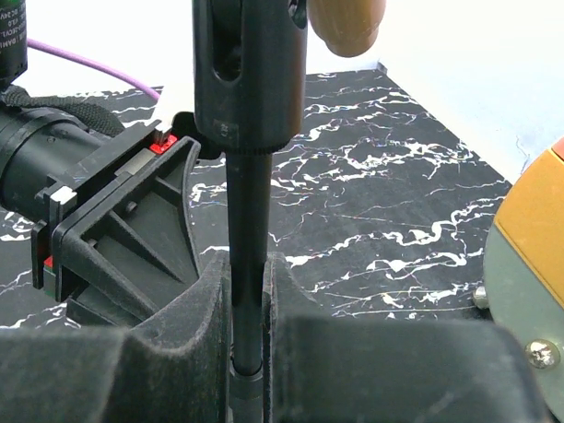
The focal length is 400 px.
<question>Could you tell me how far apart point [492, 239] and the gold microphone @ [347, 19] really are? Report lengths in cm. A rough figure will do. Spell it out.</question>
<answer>Thirty-two centimetres.</answer>
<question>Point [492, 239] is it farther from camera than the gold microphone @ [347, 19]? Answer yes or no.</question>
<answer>Yes.</answer>
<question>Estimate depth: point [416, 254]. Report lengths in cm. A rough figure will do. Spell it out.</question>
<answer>Forty-five centimetres.</answer>
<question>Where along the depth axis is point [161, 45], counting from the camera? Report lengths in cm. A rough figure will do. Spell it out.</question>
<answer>Sixty centimetres.</answer>
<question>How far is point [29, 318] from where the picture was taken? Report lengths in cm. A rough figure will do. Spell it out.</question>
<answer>Thirty-three centimetres.</answer>
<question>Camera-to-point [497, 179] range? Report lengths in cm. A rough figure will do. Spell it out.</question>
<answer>Fifty-seven centimetres.</answer>
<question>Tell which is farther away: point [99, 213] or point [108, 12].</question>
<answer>Point [108, 12].</answer>
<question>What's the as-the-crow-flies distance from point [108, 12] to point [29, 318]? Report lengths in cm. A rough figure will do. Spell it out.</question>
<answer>Forty-three centimetres.</answer>
